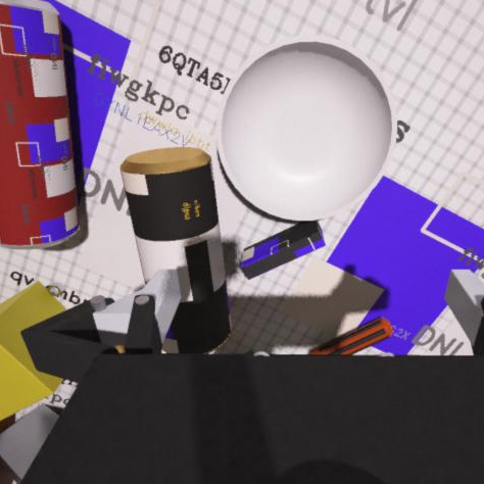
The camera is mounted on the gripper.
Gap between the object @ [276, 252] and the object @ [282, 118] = 0.3in
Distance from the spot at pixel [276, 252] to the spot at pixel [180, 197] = 2.8in
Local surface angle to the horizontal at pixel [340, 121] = 0°
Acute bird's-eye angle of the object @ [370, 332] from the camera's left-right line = 33°
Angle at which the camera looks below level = 65°
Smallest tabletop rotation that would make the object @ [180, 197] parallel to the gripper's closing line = 88°
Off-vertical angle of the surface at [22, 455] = 0°
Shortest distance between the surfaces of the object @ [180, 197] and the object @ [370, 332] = 2.7in
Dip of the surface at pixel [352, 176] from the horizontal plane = 47°
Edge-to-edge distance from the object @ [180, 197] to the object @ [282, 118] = 0.2in
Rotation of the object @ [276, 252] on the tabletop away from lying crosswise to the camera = 29°
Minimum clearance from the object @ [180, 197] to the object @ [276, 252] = 0.5in
